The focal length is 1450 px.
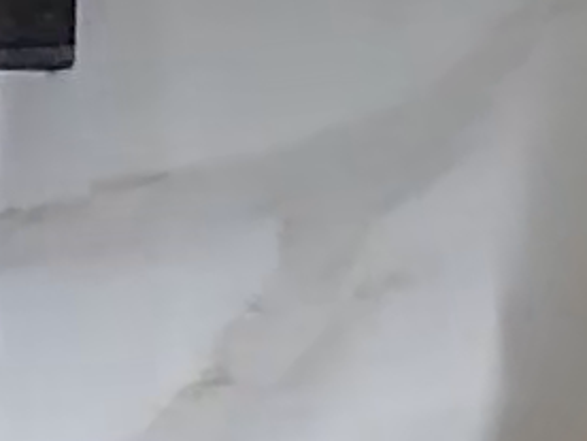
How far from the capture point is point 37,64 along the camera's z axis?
610mm

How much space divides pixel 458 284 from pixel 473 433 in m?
0.062

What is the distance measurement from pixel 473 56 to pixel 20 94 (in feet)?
0.649

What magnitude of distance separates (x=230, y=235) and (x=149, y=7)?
111mm

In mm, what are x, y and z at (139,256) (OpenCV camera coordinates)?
(-63, 15, 591)

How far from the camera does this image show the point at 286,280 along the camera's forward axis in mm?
592

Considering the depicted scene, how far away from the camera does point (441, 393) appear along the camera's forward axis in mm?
576

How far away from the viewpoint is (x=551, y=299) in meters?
0.589

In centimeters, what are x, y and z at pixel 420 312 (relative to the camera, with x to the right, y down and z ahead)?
(5.1, 3.7, 58.9)

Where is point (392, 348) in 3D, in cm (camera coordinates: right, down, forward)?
(3.9, 5.1, 58.3)

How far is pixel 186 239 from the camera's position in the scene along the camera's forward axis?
0.595m

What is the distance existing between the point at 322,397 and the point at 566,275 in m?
0.111

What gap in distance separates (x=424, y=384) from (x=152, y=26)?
193 millimetres

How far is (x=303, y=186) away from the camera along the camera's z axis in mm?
609

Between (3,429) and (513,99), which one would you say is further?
(513,99)

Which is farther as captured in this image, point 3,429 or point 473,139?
point 473,139

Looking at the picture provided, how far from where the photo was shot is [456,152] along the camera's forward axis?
0.620 m

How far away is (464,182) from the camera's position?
615mm

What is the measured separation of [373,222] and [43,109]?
0.146 metres

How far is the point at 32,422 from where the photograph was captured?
562 millimetres
